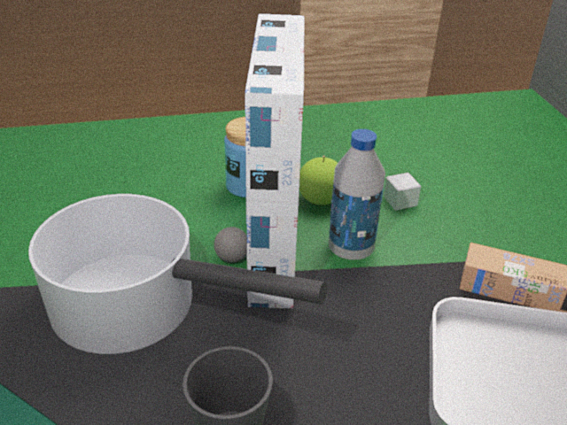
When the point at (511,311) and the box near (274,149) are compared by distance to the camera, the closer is the box near (274,149).
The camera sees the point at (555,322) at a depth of 0.73 meters.
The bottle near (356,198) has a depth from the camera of 0.77 meters.
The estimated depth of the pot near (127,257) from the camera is 0.82 meters.
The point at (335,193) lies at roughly 0.79 meters from the camera.
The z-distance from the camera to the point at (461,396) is 0.65 meters.
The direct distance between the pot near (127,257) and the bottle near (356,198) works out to 0.30 meters.
